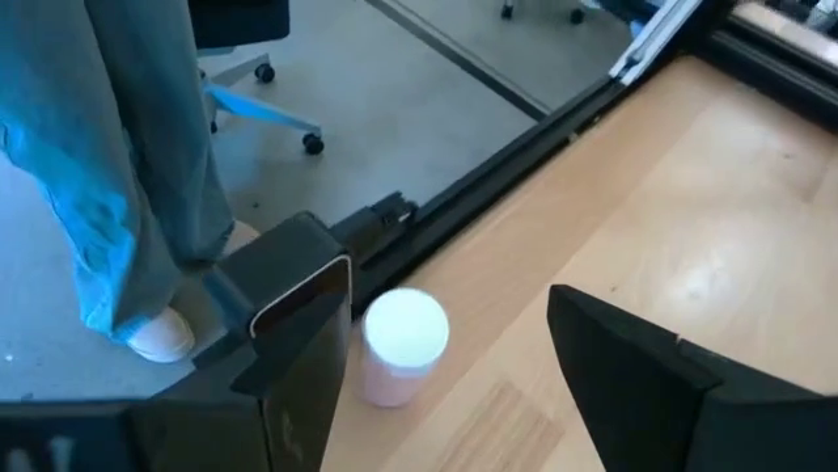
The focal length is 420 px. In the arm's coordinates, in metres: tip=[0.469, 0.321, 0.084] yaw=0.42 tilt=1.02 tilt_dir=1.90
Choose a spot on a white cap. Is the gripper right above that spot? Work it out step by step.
White cap: at (406, 320)
Spot straight below the gripper: (436, 343)
Error right in the image ≈ -0.009 m
Error up in the image ≈ 0.006 m
Image right, in the arm's axes = (cos(yaw), sin(yaw)) = (cos(0.42), sin(0.42)) = (0.913, 0.408)
Image up, in the arm's axes = (-sin(yaw), cos(yaw)) = (-0.408, 0.913)
Move = error right × image right + error up × image up = -0.009 × (0.913, 0.408) + 0.006 × (-0.408, 0.913) = (-0.011, 0.002) m
Target = tip + move = (0.469, 0.321) + (-0.011, 0.002) = (0.458, 0.323) m
Distance to move = √((-0.011)² + 0.002²) = 0.011 m
Lined up (within 0.02 m)? 0.011 < 0.02, so yes
